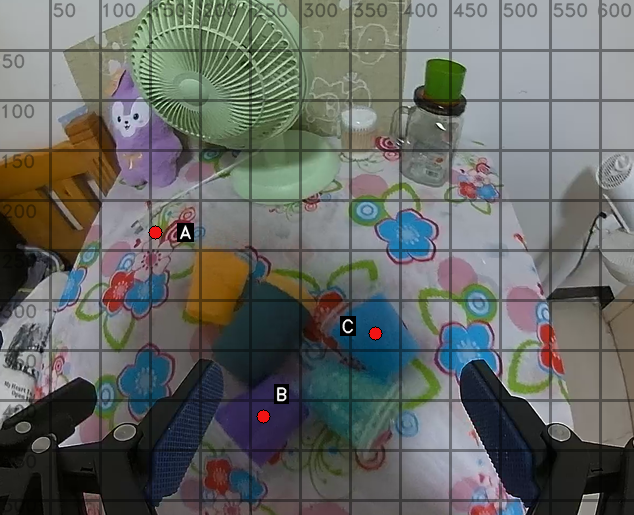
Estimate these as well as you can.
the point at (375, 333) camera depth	29 centimetres
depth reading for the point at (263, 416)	26 centimetres
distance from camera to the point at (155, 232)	47 centimetres
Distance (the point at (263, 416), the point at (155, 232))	35 centimetres
